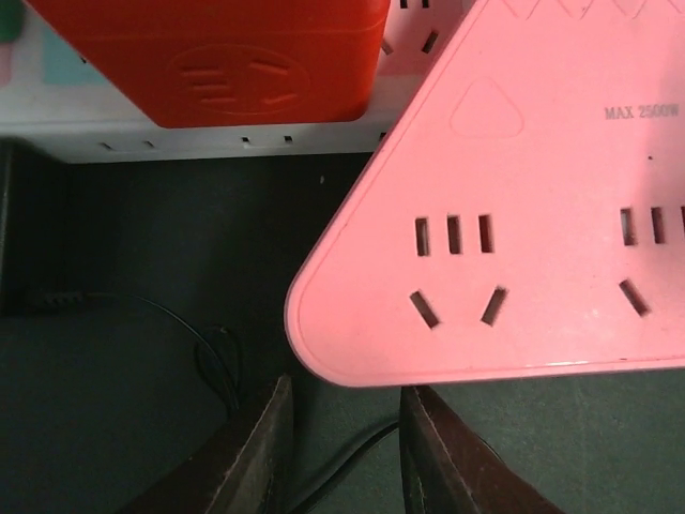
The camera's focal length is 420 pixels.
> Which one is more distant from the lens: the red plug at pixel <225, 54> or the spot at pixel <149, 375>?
Probably the spot at pixel <149, 375>.
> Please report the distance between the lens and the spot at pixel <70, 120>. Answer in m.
0.116 meters or so.
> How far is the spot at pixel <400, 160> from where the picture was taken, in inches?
3.3 inches, roughly.
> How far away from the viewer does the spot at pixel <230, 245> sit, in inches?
Depth: 5.5 inches.
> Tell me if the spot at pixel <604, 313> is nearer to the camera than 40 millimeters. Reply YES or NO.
NO.
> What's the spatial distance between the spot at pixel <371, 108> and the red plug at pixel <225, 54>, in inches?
Looks like 1.8 inches.
